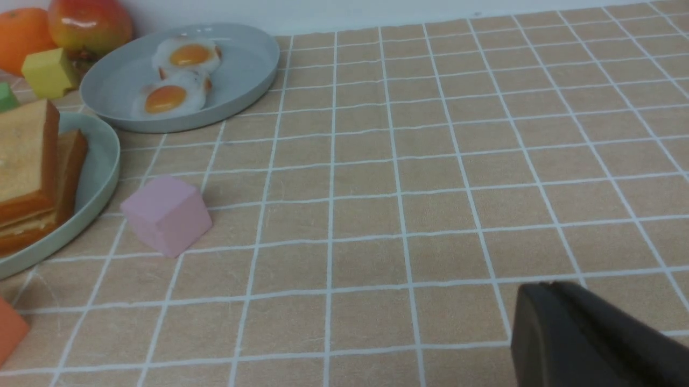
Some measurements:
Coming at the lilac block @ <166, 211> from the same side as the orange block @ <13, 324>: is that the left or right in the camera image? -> Left
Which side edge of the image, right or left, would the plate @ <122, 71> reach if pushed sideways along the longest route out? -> Right
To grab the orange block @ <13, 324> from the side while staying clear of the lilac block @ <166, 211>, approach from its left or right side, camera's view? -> Left
